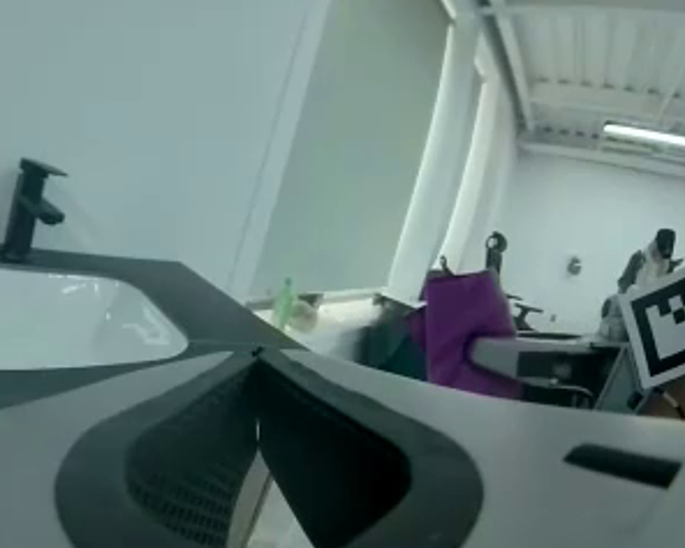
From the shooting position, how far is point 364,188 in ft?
6.158

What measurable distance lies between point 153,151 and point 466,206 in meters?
3.449

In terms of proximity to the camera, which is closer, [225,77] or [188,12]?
[188,12]

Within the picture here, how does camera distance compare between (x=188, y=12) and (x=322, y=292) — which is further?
(x=322, y=292)

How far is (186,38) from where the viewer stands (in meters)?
0.623

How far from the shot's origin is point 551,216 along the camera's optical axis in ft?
16.092

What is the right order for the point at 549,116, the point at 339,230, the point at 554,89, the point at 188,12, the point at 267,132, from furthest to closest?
the point at 549,116
the point at 554,89
the point at 339,230
the point at 267,132
the point at 188,12

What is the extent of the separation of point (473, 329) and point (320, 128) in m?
1.244

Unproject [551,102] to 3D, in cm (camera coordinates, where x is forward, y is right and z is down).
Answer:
(384.9, 266.3, -188.0)

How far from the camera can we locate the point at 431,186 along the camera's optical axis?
2621 millimetres

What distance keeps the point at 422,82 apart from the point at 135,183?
208.0 cm

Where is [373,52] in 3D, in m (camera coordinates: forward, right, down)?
(1.530, 0.207, -1.070)

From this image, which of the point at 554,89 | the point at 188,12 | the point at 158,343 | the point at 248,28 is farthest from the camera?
the point at 554,89

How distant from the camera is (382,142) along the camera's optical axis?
1892 mm

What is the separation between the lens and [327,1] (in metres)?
0.953

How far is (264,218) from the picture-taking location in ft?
3.518

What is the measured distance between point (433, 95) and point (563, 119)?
3274mm

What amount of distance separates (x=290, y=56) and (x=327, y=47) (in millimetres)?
418

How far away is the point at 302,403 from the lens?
0.094m

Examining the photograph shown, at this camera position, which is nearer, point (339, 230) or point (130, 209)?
point (130, 209)

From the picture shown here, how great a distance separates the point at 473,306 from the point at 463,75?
2.817 metres

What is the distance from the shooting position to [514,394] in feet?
0.981

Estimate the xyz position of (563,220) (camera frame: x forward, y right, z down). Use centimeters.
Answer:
(484.6, 314.8, -59.5)
